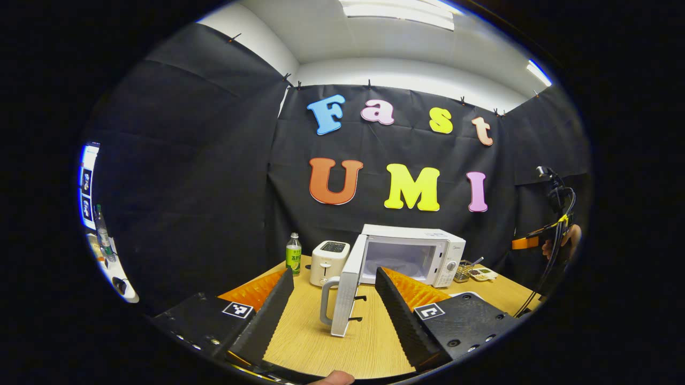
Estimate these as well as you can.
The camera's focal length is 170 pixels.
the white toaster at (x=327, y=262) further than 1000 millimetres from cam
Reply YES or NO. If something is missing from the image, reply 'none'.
NO
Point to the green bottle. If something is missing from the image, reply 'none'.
(x=292, y=254)
